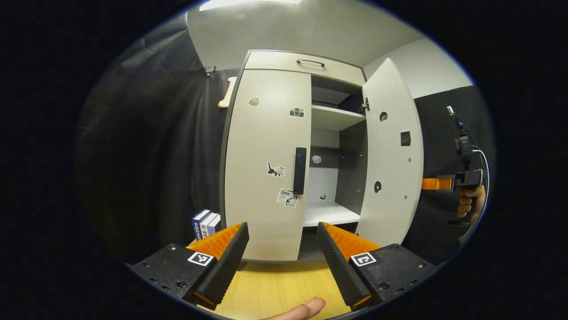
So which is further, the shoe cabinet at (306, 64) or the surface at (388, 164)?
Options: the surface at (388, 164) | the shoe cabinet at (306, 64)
the shoe cabinet at (306, 64)
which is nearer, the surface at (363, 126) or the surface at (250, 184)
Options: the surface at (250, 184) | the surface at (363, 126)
the surface at (250, 184)
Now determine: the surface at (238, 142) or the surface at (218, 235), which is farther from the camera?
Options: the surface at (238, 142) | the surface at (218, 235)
the surface at (238, 142)
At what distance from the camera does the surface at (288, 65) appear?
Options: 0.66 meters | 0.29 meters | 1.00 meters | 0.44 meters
0.44 meters
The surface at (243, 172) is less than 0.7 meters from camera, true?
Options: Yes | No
Yes
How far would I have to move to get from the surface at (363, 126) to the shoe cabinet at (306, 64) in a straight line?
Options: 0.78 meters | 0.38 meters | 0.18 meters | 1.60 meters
0.38 meters
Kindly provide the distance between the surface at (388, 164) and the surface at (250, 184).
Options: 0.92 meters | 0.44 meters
0.44 meters
